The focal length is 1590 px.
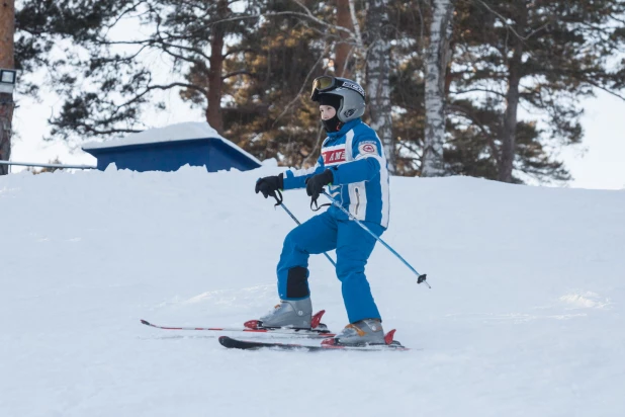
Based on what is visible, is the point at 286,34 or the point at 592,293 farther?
the point at 286,34

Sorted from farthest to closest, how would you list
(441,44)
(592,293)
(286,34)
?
(286,34) > (441,44) > (592,293)

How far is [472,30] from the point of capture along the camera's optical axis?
1742 inches

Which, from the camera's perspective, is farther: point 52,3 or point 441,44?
point 52,3

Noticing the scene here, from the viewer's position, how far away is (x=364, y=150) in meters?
9.48

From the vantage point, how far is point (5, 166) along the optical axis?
91.6 ft

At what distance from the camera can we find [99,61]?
41187 millimetres

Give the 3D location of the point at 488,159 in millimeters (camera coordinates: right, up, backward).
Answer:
(5855, 1627, -52625)

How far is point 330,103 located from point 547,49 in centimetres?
3282

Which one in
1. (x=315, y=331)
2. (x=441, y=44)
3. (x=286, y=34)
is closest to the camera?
(x=315, y=331)

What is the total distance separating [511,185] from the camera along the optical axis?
75.4 ft

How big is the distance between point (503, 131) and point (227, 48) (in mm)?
9061

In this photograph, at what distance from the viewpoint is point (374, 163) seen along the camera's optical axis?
9.46 meters

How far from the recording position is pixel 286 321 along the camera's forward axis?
9898 millimetres

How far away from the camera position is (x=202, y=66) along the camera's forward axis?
4297cm

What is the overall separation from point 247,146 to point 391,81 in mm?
10013

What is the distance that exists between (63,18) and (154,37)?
103 inches

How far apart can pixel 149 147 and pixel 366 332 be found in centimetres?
1781

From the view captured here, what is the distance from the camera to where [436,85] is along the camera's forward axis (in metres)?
28.4

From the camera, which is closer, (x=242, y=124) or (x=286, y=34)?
(x=286, y=34)

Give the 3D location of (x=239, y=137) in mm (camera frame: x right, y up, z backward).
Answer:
(-2317, 2253, -50125)

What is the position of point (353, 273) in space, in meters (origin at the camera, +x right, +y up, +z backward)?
(0.24, -0.39, -9.41)

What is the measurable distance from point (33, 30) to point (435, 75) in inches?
600
